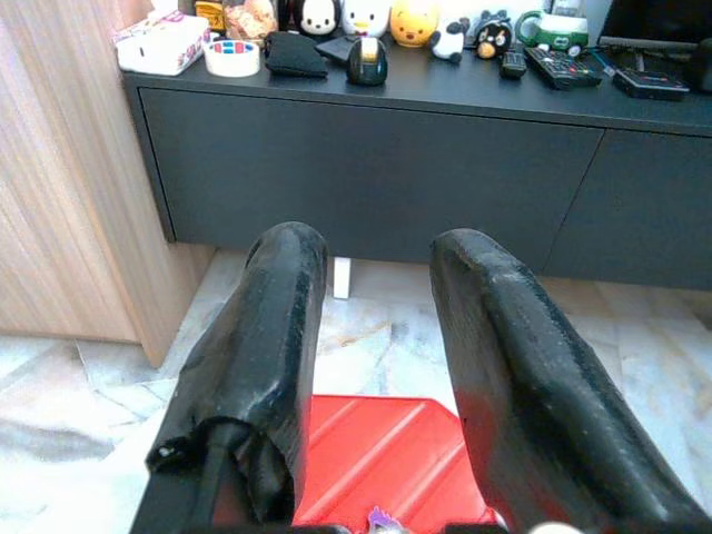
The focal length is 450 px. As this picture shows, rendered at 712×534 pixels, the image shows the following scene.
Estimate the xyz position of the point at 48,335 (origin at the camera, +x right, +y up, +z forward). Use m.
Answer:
(-0.629, -0.161, 0.917)

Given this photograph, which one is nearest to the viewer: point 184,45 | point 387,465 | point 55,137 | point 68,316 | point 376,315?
point 387,465

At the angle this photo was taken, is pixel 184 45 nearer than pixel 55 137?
No

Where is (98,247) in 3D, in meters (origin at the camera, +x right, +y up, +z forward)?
(-0.426, 0.016, 0.743)

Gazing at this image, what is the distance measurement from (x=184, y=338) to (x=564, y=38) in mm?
1068

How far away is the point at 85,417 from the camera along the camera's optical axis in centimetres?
87.5

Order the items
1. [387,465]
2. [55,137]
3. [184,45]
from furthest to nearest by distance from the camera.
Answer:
[184,45]
[55,137]
[387,465]

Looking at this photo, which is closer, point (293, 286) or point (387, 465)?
point (293, 286)

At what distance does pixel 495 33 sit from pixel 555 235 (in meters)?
0.43

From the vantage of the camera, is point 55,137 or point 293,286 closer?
point 293,286

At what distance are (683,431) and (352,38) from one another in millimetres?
1048

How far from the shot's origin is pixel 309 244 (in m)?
0.09

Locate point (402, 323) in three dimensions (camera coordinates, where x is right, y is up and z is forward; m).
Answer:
(0.117, -0.165, 1.129)

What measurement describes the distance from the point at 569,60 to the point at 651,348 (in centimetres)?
70.1

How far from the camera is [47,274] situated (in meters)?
0.80

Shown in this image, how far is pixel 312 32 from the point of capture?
0.94 metres

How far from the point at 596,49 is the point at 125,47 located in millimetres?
926

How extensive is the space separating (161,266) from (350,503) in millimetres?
724

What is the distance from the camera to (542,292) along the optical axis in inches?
2.69

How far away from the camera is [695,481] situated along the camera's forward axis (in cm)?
84.5

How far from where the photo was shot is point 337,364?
3.340ft

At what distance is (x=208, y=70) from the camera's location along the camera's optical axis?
0.76m

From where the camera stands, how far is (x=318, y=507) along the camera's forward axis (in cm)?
34.9
